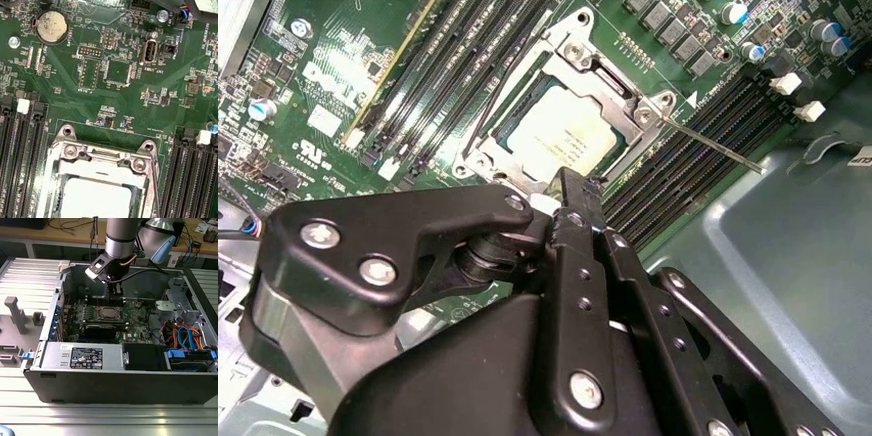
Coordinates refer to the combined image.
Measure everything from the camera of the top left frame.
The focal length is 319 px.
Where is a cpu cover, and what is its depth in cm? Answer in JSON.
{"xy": [101, 150], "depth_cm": 21.0}
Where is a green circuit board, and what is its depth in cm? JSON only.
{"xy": [129, 71], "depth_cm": 21.3}
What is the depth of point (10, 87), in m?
0.215
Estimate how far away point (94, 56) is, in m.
0.214
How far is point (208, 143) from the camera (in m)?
0.195
